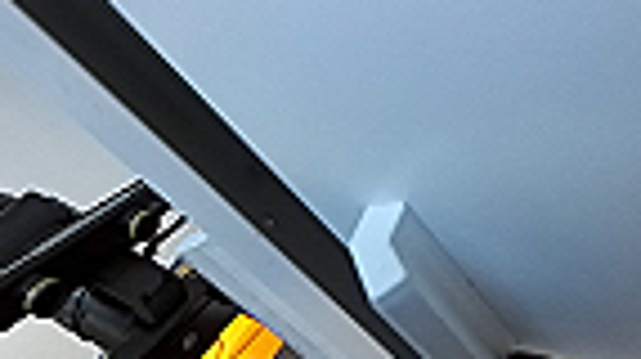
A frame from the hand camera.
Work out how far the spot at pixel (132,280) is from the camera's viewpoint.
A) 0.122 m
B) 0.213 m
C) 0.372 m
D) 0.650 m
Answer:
B)
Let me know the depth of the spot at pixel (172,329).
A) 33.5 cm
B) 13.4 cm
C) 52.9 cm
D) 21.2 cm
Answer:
D)
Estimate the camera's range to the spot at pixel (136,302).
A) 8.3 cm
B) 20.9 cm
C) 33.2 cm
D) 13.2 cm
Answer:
B)
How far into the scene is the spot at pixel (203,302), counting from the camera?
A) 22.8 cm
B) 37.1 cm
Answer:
A)
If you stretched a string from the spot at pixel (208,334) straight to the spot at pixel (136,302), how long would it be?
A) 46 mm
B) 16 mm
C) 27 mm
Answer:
A)
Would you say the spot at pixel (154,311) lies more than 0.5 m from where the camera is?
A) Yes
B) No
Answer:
B)
